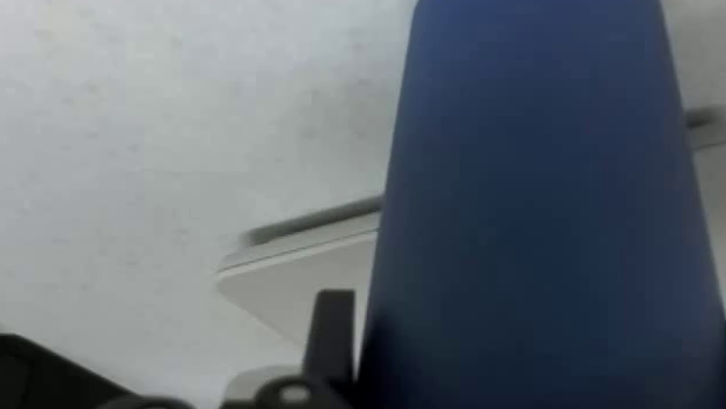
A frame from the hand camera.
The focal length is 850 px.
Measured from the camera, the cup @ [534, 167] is 15 cm away.
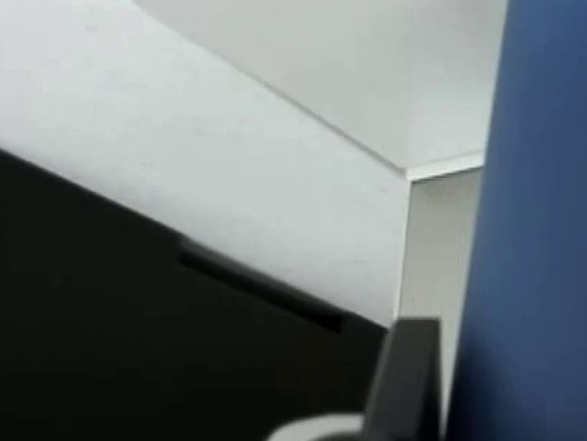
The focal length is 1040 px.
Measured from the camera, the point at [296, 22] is 21 cm away.
